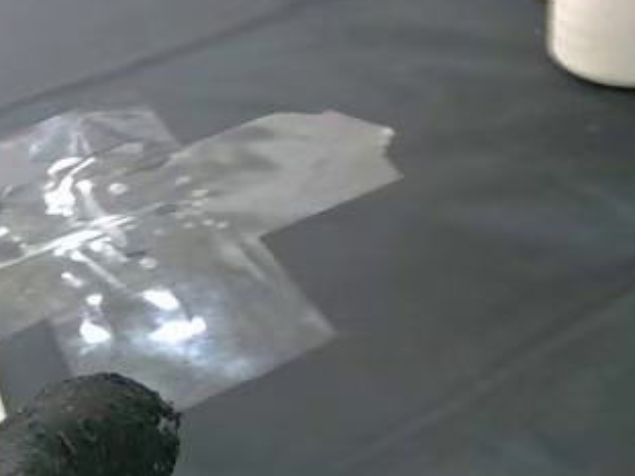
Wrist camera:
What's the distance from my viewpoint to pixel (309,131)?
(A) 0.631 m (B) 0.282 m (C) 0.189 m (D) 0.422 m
B
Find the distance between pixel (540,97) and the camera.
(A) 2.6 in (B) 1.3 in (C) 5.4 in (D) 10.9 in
D
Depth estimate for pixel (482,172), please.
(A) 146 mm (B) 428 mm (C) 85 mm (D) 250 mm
D
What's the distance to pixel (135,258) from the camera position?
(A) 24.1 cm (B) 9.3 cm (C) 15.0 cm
A
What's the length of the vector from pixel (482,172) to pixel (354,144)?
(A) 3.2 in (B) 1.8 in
B
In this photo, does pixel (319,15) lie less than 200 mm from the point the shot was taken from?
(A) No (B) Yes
A
